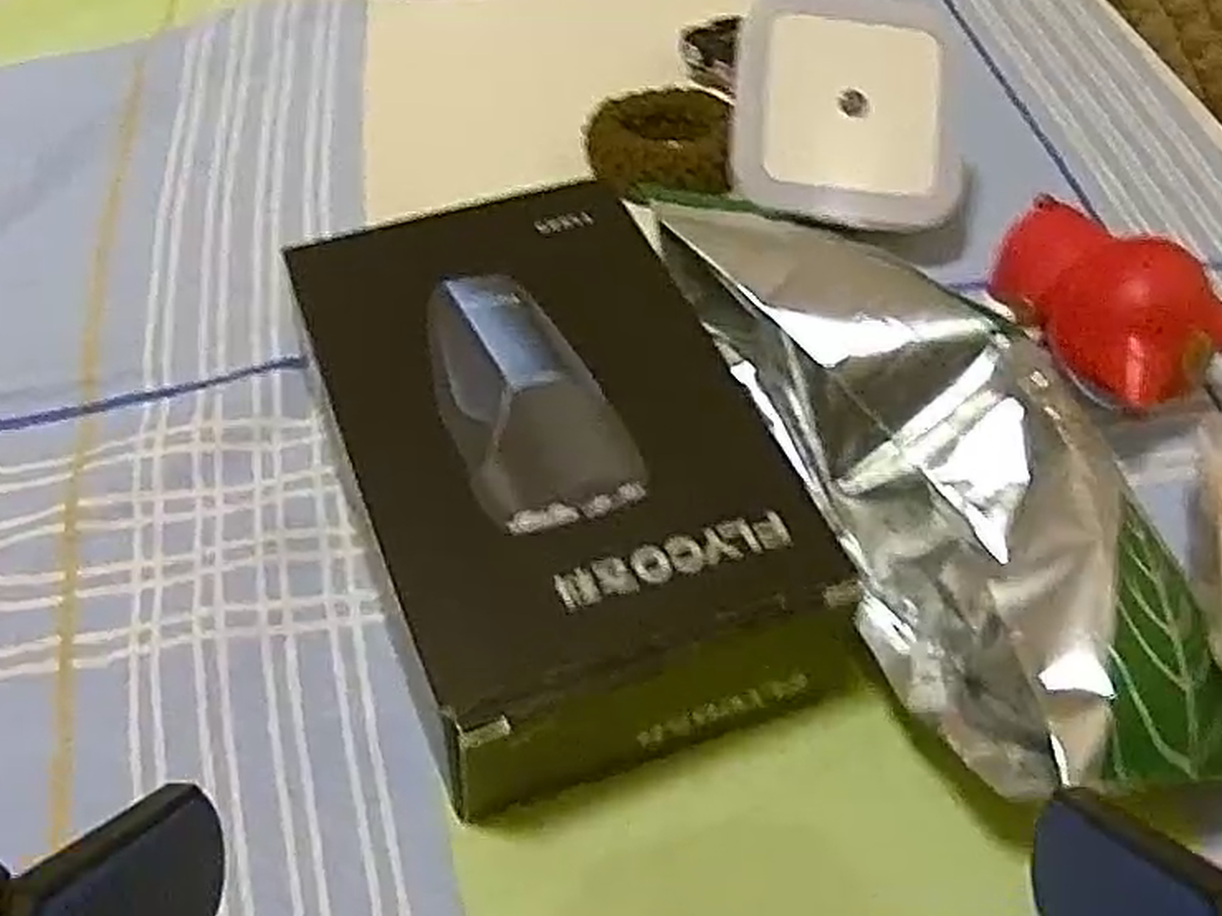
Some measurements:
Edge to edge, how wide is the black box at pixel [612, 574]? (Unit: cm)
My estimate is 7.8 centimetres.
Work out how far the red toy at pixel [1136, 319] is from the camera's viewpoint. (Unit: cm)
The red toy at pixel [1136, 319] sits about 28.3 centimetres away.
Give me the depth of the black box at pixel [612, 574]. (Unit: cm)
21.4 centimetres or so.
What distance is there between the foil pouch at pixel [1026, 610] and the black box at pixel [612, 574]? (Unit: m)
Approximately 0.079 metres.
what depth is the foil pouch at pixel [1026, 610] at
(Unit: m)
Depth: 0.224 metres.
